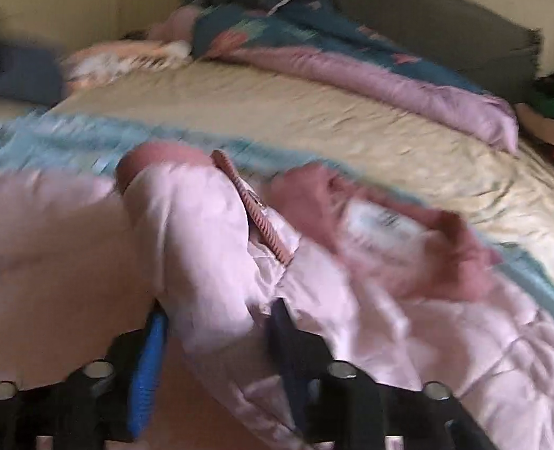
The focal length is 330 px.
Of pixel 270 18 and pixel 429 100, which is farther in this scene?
pixel 270 18

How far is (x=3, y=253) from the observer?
0.587 ft

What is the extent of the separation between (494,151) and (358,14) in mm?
1068

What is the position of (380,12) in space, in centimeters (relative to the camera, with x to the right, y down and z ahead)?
(59.3, -109.3, 139.3)

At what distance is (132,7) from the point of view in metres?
1.927

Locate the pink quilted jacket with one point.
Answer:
(407, 357)

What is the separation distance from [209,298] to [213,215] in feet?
0.119

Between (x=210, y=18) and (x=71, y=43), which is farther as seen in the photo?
(x=71, y=43)

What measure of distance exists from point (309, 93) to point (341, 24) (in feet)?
1.707

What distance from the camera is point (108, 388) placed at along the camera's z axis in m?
0.064

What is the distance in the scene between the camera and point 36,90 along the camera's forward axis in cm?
5.0

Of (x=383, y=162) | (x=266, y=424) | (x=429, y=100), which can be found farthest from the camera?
(x=429, y=100)

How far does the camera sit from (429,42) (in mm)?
1375

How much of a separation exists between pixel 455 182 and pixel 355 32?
83.8 cm

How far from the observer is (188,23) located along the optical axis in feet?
3.631

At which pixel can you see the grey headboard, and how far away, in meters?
(433, 0), 1.295 meters

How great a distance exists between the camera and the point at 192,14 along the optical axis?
44.58 inches

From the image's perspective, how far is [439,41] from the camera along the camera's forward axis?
1.355 metres

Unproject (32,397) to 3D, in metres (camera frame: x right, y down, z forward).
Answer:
(-0.059, 0.045, 0.056)

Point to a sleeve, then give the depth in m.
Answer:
[199,245], 0.116 m
